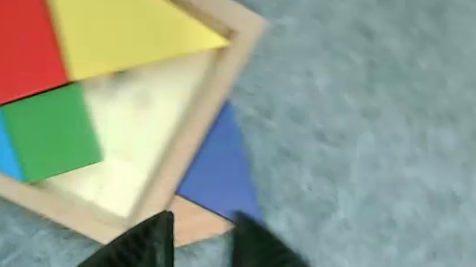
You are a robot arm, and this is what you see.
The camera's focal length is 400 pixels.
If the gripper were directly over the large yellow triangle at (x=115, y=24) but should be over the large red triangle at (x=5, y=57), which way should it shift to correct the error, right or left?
left

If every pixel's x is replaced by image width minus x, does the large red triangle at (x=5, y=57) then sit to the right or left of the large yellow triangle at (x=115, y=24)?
right

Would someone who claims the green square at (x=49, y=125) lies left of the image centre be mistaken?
no

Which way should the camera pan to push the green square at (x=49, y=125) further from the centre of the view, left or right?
right

